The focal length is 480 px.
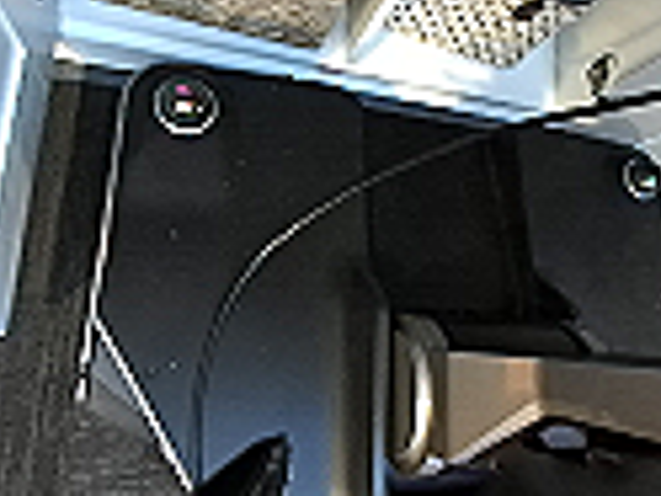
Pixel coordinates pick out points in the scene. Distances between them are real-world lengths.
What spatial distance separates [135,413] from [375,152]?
13.70 inches

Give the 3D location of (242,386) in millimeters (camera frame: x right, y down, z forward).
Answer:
(-70, 111, 384)

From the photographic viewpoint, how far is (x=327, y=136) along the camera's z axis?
475 millimetres

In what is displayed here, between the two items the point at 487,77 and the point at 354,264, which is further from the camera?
the point at 487,77

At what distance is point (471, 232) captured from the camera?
530 mm

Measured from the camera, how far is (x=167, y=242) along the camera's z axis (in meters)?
0.399

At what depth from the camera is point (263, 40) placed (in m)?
0.664

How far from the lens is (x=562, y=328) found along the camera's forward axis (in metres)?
0.408

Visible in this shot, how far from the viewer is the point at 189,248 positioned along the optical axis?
1.323 ft

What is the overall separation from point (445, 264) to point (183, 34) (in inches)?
17.83

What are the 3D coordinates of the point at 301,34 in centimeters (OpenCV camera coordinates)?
(-3.8, -28.6, 64.8)

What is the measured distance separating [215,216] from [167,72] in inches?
5.47

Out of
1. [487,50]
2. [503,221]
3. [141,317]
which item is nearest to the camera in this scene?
[141,317]

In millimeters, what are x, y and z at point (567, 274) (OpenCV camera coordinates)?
(262, 29, 515)

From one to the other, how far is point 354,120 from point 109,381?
0.326m

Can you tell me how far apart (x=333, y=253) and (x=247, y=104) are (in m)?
0.163

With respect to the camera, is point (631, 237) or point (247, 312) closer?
point (247, 312)

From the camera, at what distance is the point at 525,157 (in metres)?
0.546

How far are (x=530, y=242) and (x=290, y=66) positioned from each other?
1.338 ft

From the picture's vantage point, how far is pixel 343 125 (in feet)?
1.589

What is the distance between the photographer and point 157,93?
425mm

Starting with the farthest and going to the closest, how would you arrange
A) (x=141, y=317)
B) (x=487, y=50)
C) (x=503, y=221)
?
(x=487, y=50)
(x=503, y=221)
(x=141, y=317)
